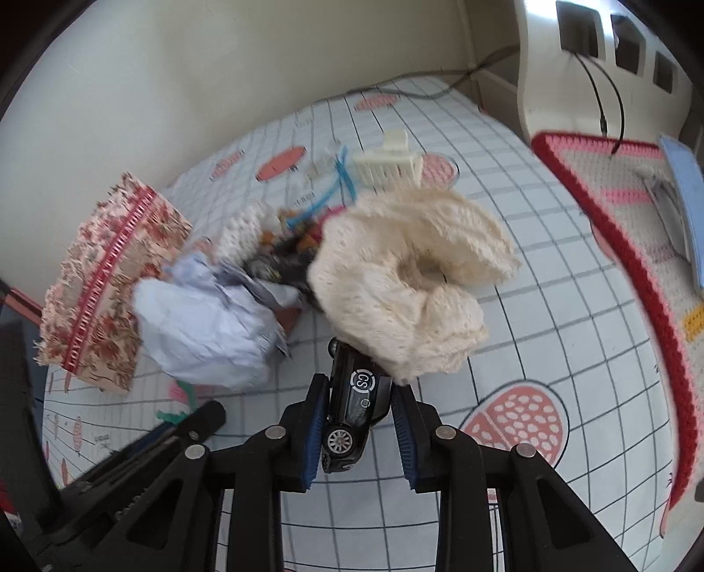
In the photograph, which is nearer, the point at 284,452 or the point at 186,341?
the point at 284,452

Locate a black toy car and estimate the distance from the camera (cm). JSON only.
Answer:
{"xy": [356, 405], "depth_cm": 10.2}

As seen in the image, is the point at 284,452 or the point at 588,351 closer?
the point at 284,452

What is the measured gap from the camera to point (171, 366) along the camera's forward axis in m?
0.11

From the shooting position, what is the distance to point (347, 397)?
102 mm

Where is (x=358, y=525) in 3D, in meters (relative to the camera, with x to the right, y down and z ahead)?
(0.001, 0.117, 0.114)

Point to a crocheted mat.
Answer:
(637,219)

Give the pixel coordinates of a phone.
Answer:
(681, 194)

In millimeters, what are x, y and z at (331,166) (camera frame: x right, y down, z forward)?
(-27, -151, 256)

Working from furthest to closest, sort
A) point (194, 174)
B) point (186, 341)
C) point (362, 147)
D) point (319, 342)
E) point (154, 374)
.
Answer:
point (194, 174), point (362, 147), point (154, 374), point (319, 342), point (186, 341)

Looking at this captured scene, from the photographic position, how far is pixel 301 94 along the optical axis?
387mm

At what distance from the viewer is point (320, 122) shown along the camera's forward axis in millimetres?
325

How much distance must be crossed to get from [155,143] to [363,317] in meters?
0.66

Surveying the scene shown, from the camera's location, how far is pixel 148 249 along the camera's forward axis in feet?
0.78

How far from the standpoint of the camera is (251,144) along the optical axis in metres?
0.37

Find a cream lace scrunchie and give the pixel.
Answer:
[408, 281]

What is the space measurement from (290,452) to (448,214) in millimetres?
112

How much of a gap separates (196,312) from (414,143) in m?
0.25

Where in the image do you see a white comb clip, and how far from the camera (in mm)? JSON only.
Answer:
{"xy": [387, 163], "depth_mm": 188}

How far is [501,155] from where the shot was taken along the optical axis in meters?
0.20

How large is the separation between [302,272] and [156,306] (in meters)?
0.09

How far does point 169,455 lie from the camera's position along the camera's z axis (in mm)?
104
